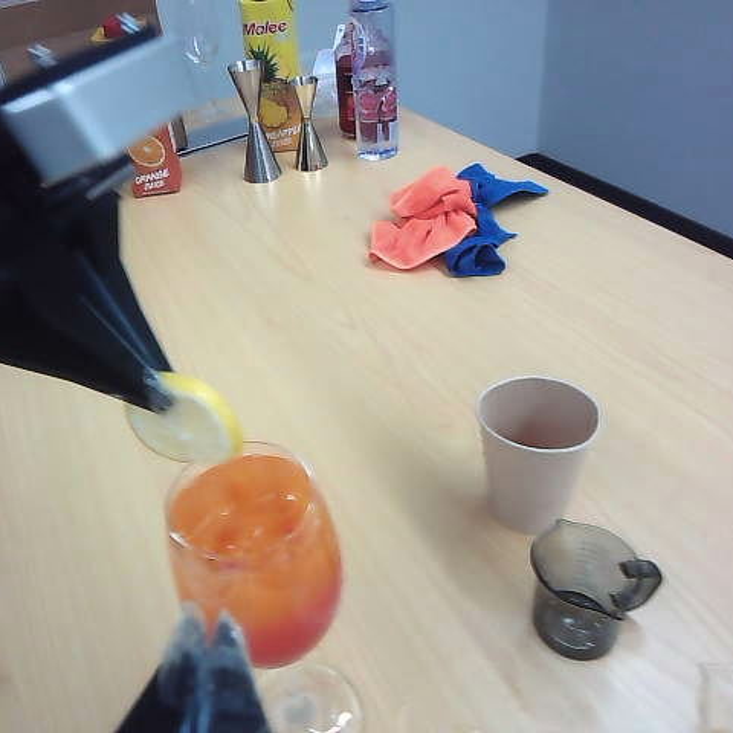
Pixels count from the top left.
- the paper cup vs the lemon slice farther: The paper cup
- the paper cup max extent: 10.6 centimeters
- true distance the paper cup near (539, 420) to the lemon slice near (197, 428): 29.8 centimeters
